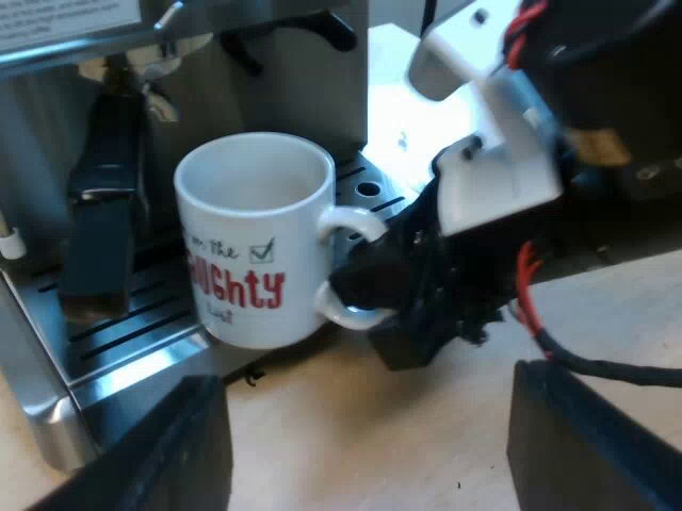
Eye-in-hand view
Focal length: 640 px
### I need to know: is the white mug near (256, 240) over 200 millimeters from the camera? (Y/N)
Y.

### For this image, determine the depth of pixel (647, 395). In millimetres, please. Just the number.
444

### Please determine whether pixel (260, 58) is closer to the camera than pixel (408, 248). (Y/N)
N.

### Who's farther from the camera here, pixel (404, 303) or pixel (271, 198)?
pixel (271, 198)

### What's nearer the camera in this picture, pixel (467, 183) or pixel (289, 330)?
pixel (467, 183)

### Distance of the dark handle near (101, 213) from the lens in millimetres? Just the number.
232

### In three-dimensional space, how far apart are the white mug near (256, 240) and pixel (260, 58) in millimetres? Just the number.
177

